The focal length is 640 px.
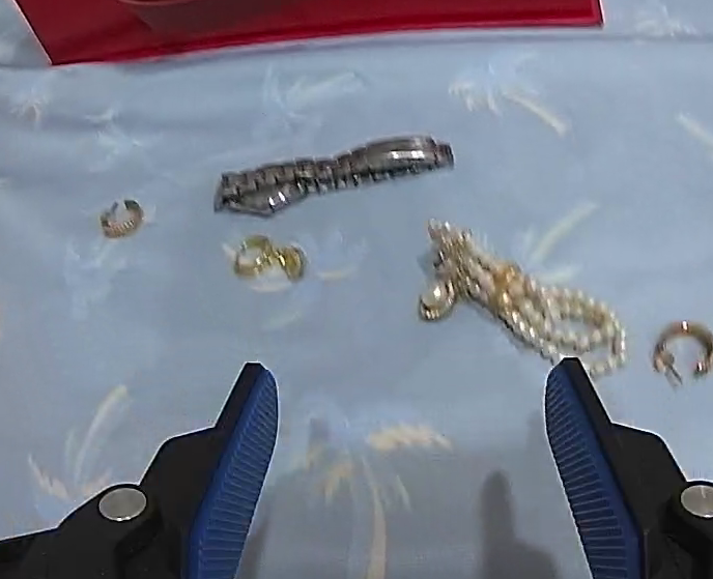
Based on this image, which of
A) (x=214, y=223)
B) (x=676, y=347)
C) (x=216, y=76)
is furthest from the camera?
(x=216, y=76)

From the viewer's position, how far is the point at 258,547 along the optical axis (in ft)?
0.516

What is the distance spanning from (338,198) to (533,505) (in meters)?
0.129

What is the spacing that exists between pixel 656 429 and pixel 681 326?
34 millimetres

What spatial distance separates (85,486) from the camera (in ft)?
0.580

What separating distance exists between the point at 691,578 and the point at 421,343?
0.123 metres

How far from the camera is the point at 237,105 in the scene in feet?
0.909

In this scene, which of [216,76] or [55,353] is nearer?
[55,353]

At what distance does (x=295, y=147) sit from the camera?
0.253 m

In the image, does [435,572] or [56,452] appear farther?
[56,452]

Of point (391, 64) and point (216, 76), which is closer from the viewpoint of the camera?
point (391, 64)

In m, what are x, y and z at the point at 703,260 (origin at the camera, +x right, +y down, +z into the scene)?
(0.109, -0.007, 0.182)

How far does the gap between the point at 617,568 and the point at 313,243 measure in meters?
0.161

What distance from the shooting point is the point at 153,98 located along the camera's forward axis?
0.295m

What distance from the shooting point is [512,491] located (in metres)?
0.153

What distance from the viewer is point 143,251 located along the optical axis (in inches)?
9.22

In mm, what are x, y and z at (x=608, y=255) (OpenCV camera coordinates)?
(79, -10, 191)

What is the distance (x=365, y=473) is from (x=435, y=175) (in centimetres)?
11.3

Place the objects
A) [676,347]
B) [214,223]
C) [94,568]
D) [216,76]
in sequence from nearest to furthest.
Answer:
[94,568]
[676,347]
[214,223]
[216,76]

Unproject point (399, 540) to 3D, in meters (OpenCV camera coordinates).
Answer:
(0.010, 0.063, 0.152)

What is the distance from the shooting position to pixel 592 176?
0.698ft

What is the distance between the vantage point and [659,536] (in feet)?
0.239

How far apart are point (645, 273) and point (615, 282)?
1.0cm
